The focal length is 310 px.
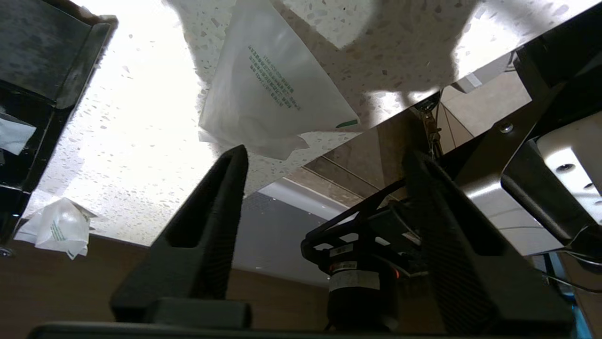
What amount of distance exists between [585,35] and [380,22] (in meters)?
0.225

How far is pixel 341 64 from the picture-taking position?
145 millimetres

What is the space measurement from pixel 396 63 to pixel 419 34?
16 mm

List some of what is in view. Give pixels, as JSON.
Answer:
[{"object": "counter", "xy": [141, 141]}, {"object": "sachet", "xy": [273, 89]}]

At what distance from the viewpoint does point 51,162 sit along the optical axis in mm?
222

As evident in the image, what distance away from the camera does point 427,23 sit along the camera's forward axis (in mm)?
126

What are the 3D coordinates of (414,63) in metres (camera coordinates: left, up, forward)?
(-0.052, 0.051, 0.142)

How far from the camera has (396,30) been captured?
129 mm

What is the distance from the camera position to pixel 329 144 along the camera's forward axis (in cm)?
19.5

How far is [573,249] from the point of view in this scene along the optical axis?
0.292 metres

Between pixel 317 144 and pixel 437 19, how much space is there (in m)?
0.095

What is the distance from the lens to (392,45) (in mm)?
135

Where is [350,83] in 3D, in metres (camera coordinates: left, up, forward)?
(-0.024, 0.045, 0.153)

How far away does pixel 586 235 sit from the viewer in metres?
0.282
